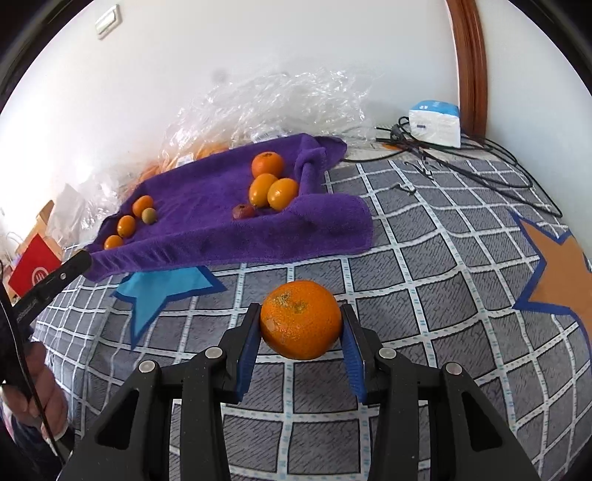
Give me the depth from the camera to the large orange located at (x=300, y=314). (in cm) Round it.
About 10 centimeters
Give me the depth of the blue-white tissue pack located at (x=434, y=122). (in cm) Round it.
About 27 centimeters
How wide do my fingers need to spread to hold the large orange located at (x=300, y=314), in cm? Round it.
About 4 centimeters
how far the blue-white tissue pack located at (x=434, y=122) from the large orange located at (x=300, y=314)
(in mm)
About 362 millimeters
